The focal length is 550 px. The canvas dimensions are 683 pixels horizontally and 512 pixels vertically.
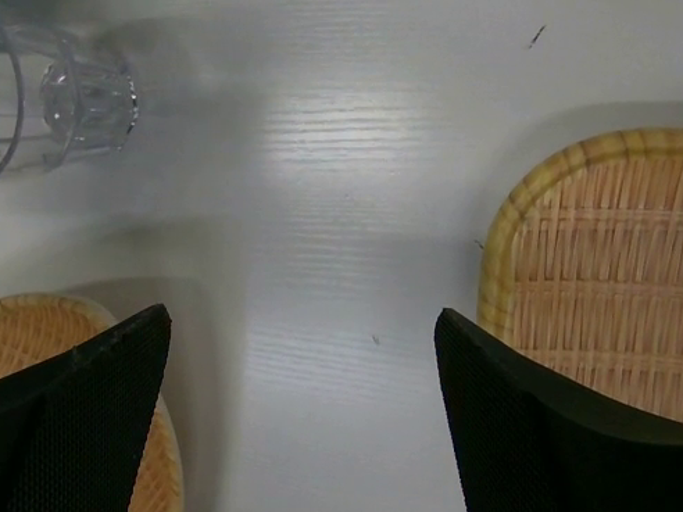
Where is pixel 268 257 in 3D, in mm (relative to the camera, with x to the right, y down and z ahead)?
(-39, 1, 287)

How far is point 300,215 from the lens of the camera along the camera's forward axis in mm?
278

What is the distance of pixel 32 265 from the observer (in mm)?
330

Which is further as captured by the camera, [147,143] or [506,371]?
[147,143]

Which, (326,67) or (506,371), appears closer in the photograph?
(506,371)

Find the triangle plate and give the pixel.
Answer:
(4, 335)

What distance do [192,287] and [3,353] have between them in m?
0.137

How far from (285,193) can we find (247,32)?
8.1 cm

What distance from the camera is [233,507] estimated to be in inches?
12.90

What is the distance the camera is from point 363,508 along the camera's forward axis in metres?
0.304

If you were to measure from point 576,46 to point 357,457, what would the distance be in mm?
228

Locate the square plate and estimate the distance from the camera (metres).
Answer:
(629, 280), 0.232 metres

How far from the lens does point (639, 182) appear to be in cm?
21.8

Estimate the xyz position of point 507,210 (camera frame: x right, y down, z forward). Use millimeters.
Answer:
(69, -19, 230)

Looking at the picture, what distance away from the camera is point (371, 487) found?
0.300 metres

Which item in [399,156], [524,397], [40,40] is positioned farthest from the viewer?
[40,40]

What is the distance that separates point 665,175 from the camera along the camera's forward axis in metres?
0.215

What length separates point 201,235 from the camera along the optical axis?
0.295 meters

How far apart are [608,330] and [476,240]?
2.68 inches
